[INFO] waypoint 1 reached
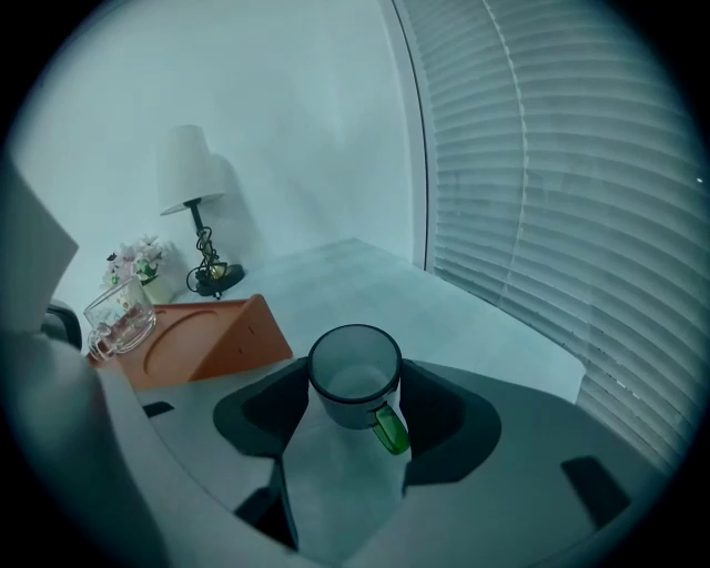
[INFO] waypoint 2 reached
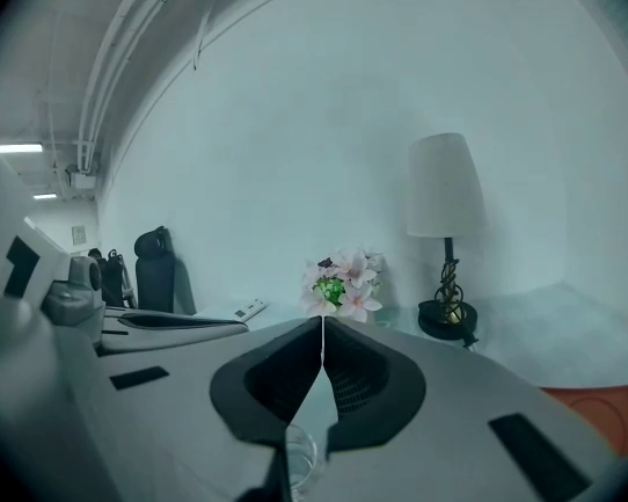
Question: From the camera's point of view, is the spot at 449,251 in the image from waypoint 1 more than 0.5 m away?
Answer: No

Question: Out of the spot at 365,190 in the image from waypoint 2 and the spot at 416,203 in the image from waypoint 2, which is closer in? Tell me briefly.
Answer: The spot at 416,203 in the image from waypoint 2, I think.

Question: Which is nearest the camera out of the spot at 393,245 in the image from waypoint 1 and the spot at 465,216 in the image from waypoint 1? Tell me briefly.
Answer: the spot at 465,216 in the image from waypoint 1

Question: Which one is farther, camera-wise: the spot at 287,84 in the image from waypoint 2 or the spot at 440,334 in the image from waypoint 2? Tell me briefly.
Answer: Looks like the spot at 287,84 in the image from waypoint 2.

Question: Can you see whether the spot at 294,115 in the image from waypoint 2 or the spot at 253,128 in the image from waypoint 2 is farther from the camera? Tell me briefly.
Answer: My answer is the spot at 253,128 in the image from waypoint 2.

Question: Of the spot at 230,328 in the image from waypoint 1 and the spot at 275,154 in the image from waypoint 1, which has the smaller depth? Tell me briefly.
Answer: The nearer one is the spot at 230,328 in the image from waypoint 1.

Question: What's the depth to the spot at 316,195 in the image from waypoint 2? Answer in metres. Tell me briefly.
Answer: Roughly 0.450 m from the viewpoint.

